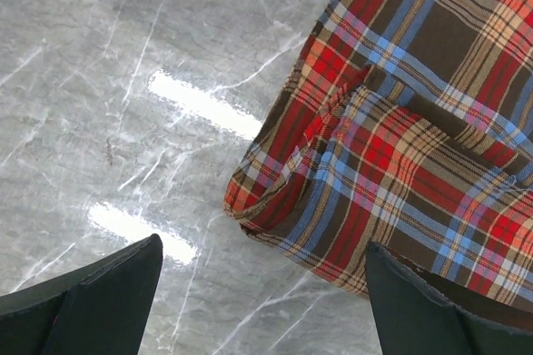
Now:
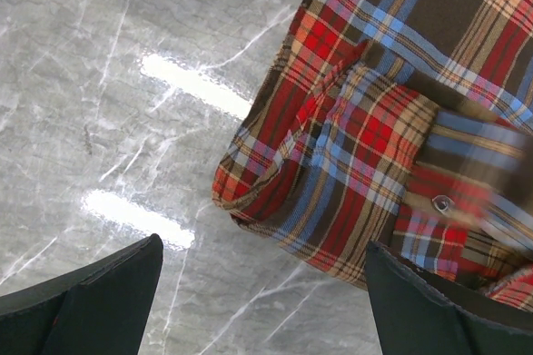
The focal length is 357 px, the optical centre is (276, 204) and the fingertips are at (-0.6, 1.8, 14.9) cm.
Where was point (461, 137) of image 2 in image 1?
[460, 157]
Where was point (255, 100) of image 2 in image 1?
[267, 118]
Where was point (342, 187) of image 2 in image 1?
[347, 201]
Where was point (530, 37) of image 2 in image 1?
[523, 66]
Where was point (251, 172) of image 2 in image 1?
[261, 185]
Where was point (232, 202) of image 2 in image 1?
[242, 212]
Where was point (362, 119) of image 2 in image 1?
[366, 138]
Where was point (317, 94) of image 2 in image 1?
[323, 114]
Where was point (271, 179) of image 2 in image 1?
[279, 190]
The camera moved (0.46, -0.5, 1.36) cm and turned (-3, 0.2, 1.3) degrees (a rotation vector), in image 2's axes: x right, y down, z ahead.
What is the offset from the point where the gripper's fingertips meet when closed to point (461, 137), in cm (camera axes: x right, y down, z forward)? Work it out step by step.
Match in image 1: (460, 157)
Lens distortion: small
Corrected for the turn = (460, 157) rotated by (3, -0.2, -1.3) degrees = (459, 134)
Shift in y = 134 - 137 = -3 px, too small to triangulate
Depth by eye ≈ 23.0 cm
Right of the camera = (x - centre x) * depth / focal length = (461 - 276) * 23.0 / 357 = 11.9 cm
Down from the camera = (y - centre y) * depth / focal length = (137 - 204) * 23.0 / 357 = -4.3 cm
Offset = (right, down, depth) - fingertips = (11.9, -4.3, 23.0) - (-0.6, 1.8, 14.9) = (12.5, -6.1, 8.1) cm
Between the fingers? no
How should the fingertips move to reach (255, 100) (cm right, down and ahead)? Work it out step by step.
Match in image 1: (267, 118)
Lens distortion: small
Corrected for the turn = (267, 118) rotated by (3, -0.2, -1.3) degrees = (263, 98)
Shift in x = 263 - 255 = 8 px, too small to triangulate
Depth by eye ≈ 22.5 cm
Right of the camera = (x - centre x) * depth / focal length = (255 - 276) * 22.5 / 357 = -1.3 cm
Down from the camera = (y - centre y) * depth / focal length = (100 - 204) * 22.5 / 357 = -6.6 cm
Offset = (right, down, depth) - fingertips = (-1.3, -6.6, 22.5) - (-0.6, 1.8, 14.9) = (-0.7, -8.4, 7.6) cm
Between the fingers? no
